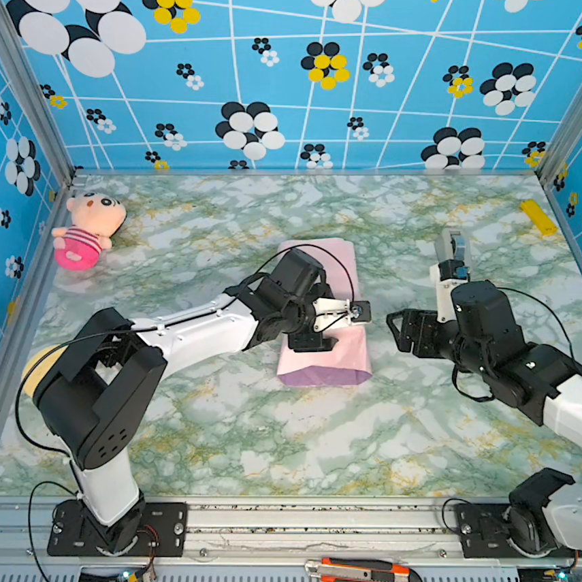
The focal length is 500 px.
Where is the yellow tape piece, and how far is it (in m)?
(543, 222), 1.116 m
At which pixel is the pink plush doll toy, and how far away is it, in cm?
(94, 218), 105.6 cm
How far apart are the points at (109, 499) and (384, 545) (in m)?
0.408
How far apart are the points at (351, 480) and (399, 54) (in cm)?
80.4
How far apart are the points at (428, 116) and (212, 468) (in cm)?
85.0
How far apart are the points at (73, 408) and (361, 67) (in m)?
0.855
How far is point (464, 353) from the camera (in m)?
0.673
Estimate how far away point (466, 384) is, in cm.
89.6
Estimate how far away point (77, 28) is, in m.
0.976
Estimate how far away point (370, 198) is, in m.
1.183
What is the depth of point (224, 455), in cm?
82.6
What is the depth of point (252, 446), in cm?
83.1
